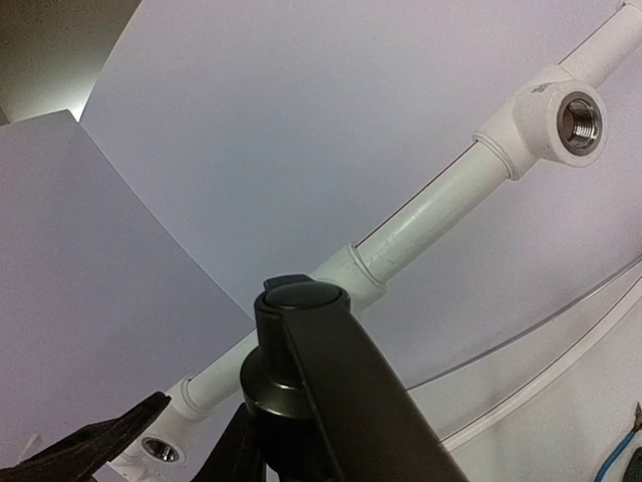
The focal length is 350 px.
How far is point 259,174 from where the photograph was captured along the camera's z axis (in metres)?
0.565

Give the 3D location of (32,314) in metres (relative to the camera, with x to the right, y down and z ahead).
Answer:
(-0.416, 0.108, 0.385)

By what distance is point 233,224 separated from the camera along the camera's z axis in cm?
62.3

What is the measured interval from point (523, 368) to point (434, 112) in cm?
42.1

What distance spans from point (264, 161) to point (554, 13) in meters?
0.509

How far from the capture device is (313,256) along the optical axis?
1.975ft

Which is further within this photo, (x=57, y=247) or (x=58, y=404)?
(x=57, y=247)

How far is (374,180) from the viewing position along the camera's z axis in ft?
1.686

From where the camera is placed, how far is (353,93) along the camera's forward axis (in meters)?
0.467

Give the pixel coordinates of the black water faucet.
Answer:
[301,373]

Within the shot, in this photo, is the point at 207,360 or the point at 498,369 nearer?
the point at 498,369

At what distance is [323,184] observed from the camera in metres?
0.541

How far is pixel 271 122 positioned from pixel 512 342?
0.557 m

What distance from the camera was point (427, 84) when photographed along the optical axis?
0.432 meters

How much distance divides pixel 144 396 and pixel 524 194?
0.654 metres

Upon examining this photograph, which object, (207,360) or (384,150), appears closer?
(384,150)

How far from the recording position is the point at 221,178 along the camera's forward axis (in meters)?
0.589

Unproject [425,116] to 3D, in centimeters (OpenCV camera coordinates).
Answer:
(15.9, -17.7, 45.2)
